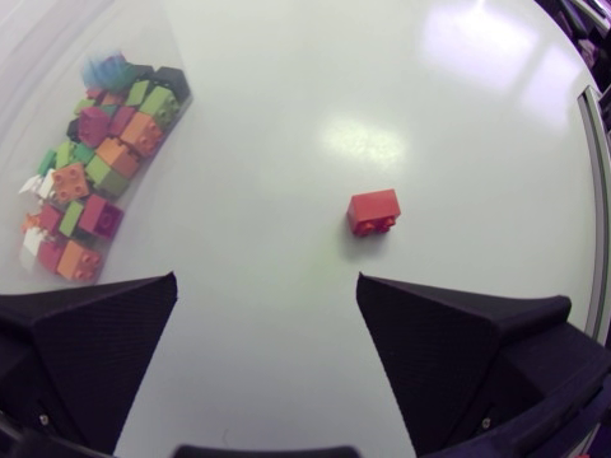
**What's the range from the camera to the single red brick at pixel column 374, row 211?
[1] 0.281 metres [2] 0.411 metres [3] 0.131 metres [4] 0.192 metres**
[4]

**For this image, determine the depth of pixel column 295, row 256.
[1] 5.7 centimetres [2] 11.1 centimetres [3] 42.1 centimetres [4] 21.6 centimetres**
[4]

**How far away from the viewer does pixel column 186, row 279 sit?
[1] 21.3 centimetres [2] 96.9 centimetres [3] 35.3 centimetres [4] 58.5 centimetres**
[1]

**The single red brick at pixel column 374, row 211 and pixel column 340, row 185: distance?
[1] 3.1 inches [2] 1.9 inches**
[2]

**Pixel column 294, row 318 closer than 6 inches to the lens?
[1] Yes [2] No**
[2]

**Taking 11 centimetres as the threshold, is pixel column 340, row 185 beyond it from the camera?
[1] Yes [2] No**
[1]

